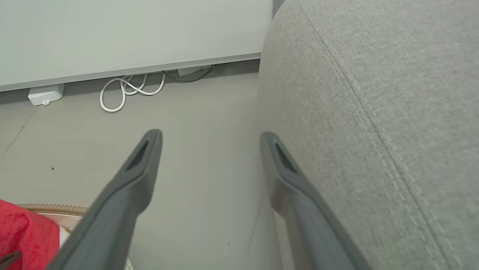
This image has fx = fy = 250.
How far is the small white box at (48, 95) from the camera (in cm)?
72.8
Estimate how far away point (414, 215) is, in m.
0.117
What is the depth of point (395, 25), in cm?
19.4
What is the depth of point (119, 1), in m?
0.573
